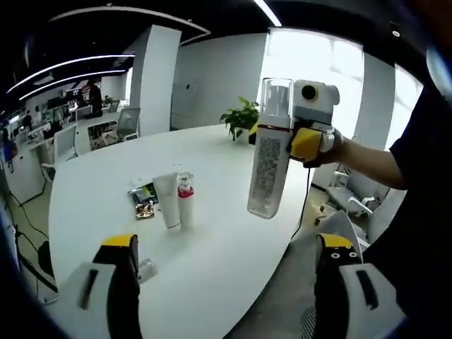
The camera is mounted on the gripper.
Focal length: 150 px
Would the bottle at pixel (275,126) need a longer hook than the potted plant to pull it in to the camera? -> no
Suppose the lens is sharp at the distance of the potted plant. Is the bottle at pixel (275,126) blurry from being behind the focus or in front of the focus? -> in front of the focus
